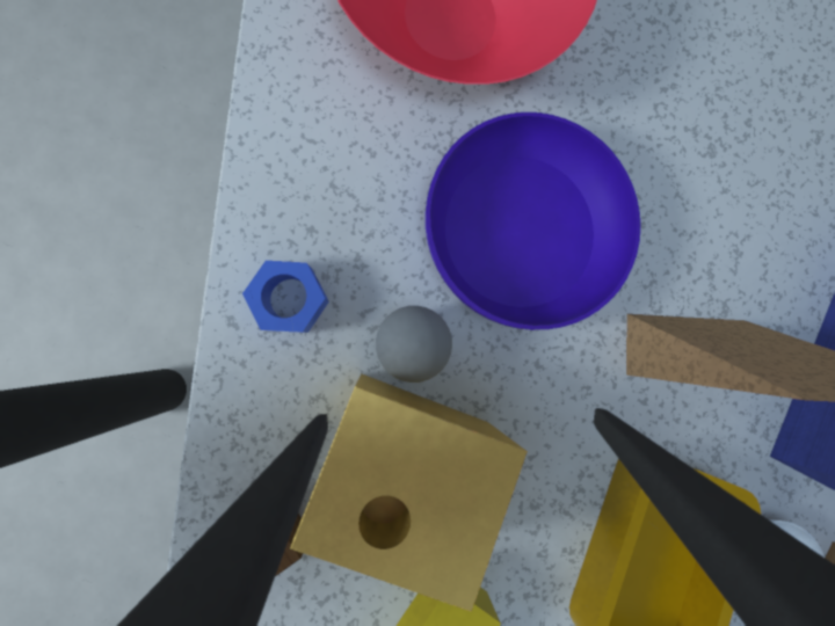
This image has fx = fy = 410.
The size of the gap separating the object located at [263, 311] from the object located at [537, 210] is 6.4cm.
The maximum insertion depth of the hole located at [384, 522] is 2.5cm.
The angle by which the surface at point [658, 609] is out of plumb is 90 degrees.
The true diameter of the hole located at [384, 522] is 2.3cm.
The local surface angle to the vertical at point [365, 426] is 90 degrees.
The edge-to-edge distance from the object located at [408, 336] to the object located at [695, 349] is 11.8cm.
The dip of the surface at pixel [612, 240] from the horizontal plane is 56 degrees.
